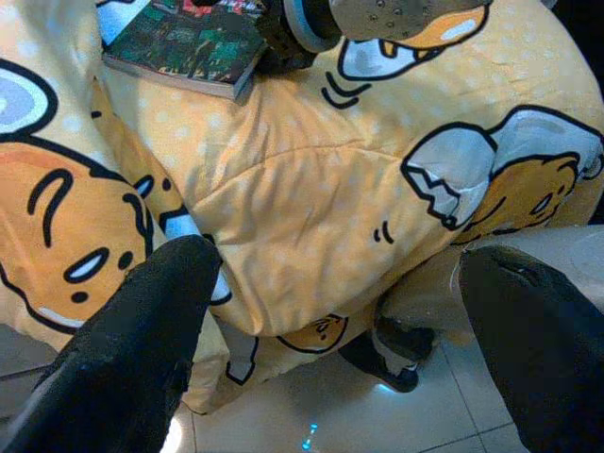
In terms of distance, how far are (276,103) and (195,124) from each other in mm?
76

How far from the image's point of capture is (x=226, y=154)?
32.9cm

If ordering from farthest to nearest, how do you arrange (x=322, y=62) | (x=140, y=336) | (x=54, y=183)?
(x=322, y=62), (x=54, y=183), (x=140, y=336)

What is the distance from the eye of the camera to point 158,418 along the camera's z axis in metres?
0.068

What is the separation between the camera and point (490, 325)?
86 millimetres

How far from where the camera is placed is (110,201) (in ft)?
0.841

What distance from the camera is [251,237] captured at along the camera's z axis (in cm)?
35.6

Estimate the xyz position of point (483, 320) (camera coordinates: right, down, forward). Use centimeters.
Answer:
(4.2, 2.2, 8.9)

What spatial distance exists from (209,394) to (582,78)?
526mm

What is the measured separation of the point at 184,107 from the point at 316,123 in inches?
4.71

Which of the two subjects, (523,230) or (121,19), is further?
(523,230)

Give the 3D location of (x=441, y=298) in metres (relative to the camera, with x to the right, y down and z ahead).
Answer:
(0.153, 0.082, 0.428)

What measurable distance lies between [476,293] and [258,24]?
28.7cm

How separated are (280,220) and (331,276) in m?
0.083

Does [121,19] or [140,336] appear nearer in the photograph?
[140,336]

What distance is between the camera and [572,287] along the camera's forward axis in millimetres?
76

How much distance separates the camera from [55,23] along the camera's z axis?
0.286 m

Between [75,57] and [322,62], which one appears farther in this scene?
[322,62]

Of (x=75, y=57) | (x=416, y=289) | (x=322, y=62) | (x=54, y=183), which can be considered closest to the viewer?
(x=54, y=183)

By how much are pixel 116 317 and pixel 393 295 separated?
0.483m

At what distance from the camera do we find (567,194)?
472 mm

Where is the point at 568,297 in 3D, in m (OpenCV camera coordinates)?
(0.050, 0.014, 0.072)

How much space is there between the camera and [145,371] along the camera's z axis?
0.063 metres
